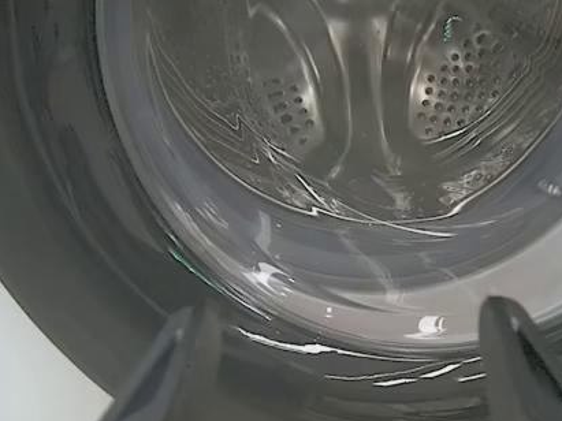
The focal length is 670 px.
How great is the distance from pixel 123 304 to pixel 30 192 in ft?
0.257

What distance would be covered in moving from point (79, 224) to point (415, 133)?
196mm

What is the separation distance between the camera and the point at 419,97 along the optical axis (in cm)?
38.7

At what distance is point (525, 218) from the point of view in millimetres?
404

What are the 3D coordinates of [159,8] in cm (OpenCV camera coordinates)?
(-6.2, -10.5, 35.6)

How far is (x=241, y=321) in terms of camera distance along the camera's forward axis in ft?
1.284

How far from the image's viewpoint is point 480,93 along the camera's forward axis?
0.382 metres

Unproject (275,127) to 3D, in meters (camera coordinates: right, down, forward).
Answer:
(-0.003, -0.049, 0.399)

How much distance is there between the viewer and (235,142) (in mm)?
398

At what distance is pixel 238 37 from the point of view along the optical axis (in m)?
0.372

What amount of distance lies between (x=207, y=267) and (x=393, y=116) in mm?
140

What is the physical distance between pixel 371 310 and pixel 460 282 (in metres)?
0.062

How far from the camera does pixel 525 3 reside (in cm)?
35.2

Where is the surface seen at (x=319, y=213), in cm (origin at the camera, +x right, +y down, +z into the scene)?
(2.5, 0.3, 41.9)

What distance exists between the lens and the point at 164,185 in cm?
39.2

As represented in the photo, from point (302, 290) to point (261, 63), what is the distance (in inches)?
5.38

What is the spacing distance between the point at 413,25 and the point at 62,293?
0.243 metres

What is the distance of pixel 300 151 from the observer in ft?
1.332
